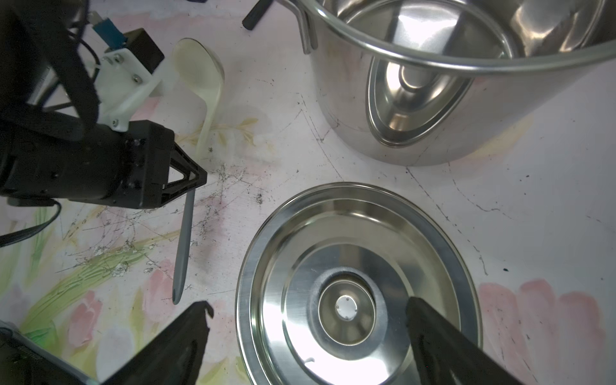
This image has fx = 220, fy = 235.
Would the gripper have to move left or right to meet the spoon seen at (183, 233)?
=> left
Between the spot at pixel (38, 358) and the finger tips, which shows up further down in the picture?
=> the spot at pixel (38, 358)
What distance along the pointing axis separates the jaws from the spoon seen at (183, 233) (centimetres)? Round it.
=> 16 cm
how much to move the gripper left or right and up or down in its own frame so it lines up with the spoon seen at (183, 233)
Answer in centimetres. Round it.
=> left: 16 cm; down: 8 cm
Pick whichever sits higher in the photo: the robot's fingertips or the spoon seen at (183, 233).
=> the spoon seen at (183, 233)
